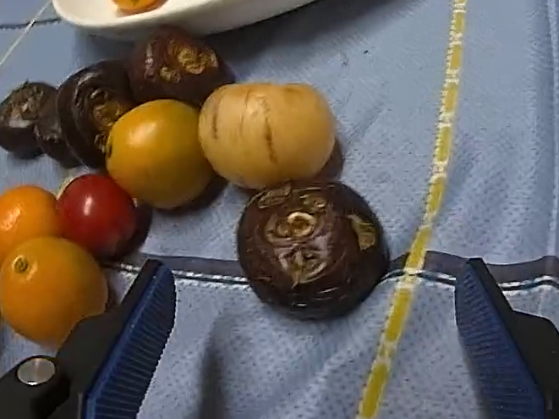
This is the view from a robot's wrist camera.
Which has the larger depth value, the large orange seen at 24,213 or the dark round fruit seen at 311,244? the large orange
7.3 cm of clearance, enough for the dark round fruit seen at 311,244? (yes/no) yes
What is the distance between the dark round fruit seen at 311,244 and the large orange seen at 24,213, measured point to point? ~108 mm
